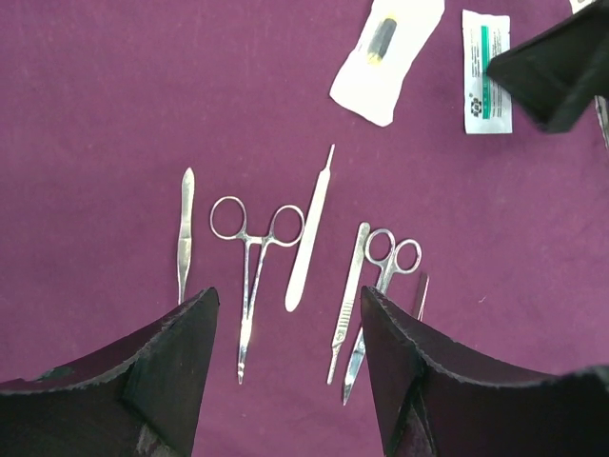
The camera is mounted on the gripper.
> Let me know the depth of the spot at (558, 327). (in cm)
Depth: 36.2 centimeters.
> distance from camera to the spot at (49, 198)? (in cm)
20.7 centimeters.
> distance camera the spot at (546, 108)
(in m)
I'd say 0.224 meters.
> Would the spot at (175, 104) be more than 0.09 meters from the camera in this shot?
Yes.
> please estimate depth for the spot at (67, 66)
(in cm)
That's 20.2 centimeters.
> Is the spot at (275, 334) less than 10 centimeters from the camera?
No.
